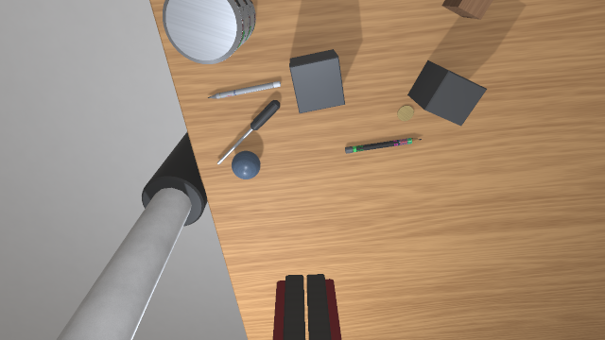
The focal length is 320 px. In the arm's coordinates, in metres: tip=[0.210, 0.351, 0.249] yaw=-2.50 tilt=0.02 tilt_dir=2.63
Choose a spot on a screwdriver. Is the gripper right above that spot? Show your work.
Screwdriver: pixel (256, 124)
Going straight down, the gripper lands at: (297, 89)
Offset right in the picture ≈ -0.055 m
Offset up in the picture ≈ -0.055 m
Picture right, in the arm's axes = (cos(yaw), sin(yaw)) = (cos(-2.50), sin(-2.50)) = (-0.801, -0.598)
Picture up, in the arm's axes = (-sin(yaw), cos(yaw)) = (0.598, -0.801)
Move = offset right × picture right + offset up × picture up = -0.055 × (-0.801, -0.598) + (-0.055) × (0.598, -0.801) = (0.011, 0.077) m
New position = tip + move = (0.210, 0.351) + (0.011, 0.077) = (0.221, 0.428) m
Length of the move = √(0.011² + 0.077²) = 0.078 m
Lined up (within 0.02 m)? 0.078 ≥ 0.02, so no
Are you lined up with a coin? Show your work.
Coin: pixel (406, 112)
Going straight down, the gripper lands at: (297, 89)
Offset right in the picture ≈ 0.145 m
Offset up in the picture ≈ -0.051 m
Picture right, in the arm's axes = (cos(yaw), sin(yaw)) = (cos(-2.50), sin(-2.50)) = (-0.801, -0.598)
Picture up, in the arm's axes = (-sin(yaw), cos(yaw)) = (0.598, -0.801)
Move = offset right × picture right + offset up × picture up = 0.145 × (-0.801, -0.598) + (-0.051) × (0.598, -0.801) = (-0.147, -0.046) m
New position = tip + move = (0.210, 0.351) + (-0.147, -0.046) = (0.063, 0.305) m
Length of the move = √((-0.147)² + (-0.046)²) = 0.154 m
Lined up (within 0.02 m)? 0.154 ≥ 0.02, so no
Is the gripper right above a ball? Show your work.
Ball: pixel (246, 164)
Going straight down, the gripper lands at: (297, 89)
Offset right in the picture ≈ -0.071 m
Offset up in the picture ≈ -0.103 m
Picture right, in the arm's axes = (cos(yaw), sin(yaw)) = (cos(-2.50), sin(-2.50)) = (-0.801, -0.598)
Picture up, in the arm's axes = (-sin(yaw), cos(yaw)) = (0.598, -0.801)
Move = offset right × picture right + offset up × picture up = -0.071 × (-0.801, -0.598) + (-0.103) × (0.598, -0.801) = (-0.005, 0.125) m
New position = tip + move = (0.210, 0.351) + (-0.005, 0.125) = (0.205, 0.476) m
Length of the move = √((-0.005)² + 0.125²) = 0.125 m
Lined up (within 0.02 m)? 0.125 ≥ 0.02, so no
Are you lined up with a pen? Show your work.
Pen: pixel (246, 90)
Going straight down, the gripper lands at: (297, 89)
Offset right in the picture ≈ -0.065 m
Offset up in the picture ≈ -0.012 m
Picture right, in the arm's axes = (cos(yaw), sin(yaw)) = (cos(-2.50), sin(-2.50)) = (-0.801, -0.598)
Picture up, in the arm's axes = (-sin(yaw), cos(yaw)) = (0.598, -0.801)
Move = offset right × picture right + offset up × picture up = -0.065 × (-0.801, -0.598) + (-0.012) × (0.598, -0.801) = (0.045, 0.048) m
New position = tip + move = (0.210, 0.351) + (0.045, 0.048) = (0.255, 0.399) m
Length of the move = √(0.045² + 0.048²) = 0.066 m
Lined up (within 0.02 m)? 0.066 ≥ 0.02, so no
